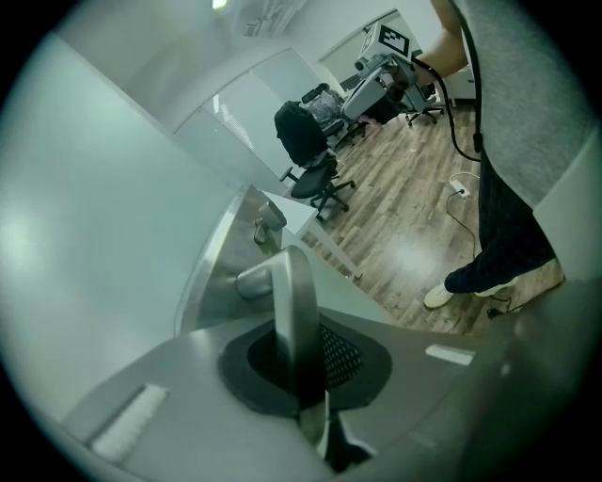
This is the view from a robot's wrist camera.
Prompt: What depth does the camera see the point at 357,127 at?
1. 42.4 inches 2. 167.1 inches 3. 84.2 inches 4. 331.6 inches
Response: 3

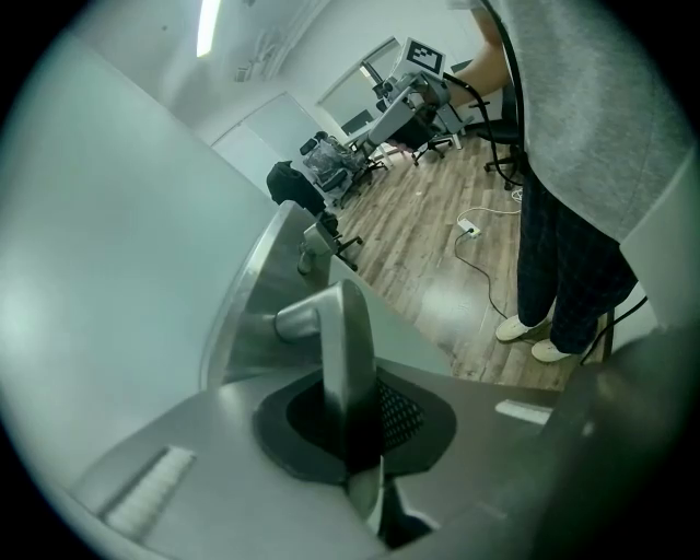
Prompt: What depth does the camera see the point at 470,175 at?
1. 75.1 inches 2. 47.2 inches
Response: 2

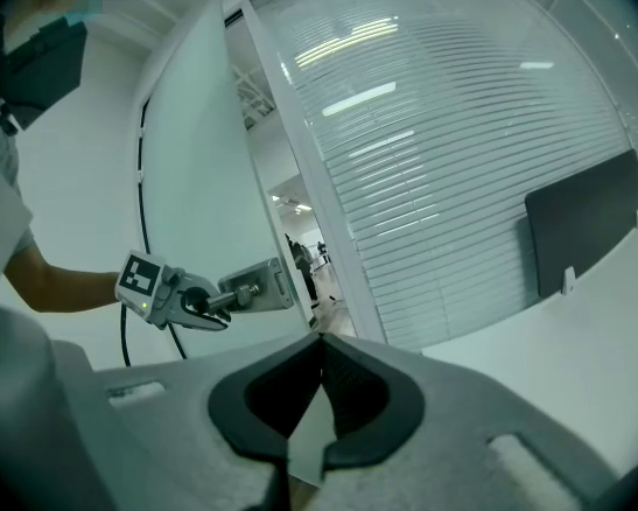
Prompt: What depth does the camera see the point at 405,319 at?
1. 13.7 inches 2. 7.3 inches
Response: 1

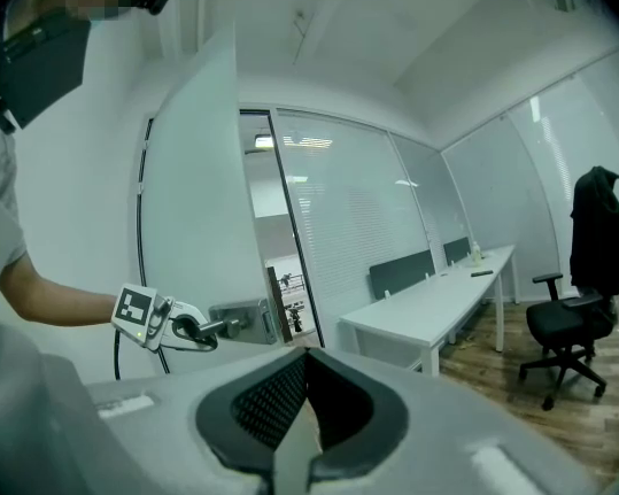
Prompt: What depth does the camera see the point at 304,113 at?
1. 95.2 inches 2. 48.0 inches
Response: 2

